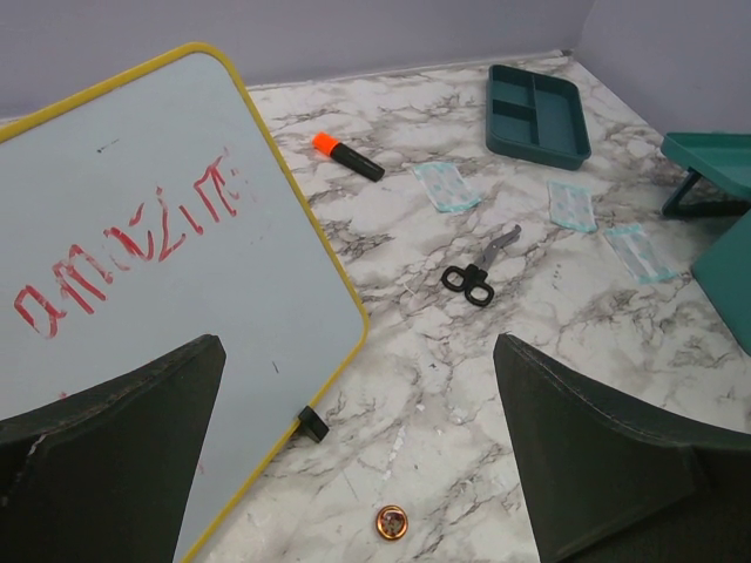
left or right of the jaws: the small copper coin
Options: left | right

right

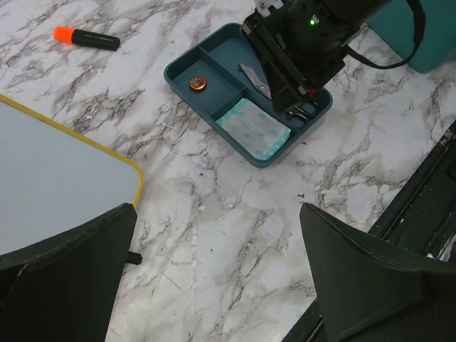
left or right of the jaws: the tray at column 216, row 58
Options: left | right

left

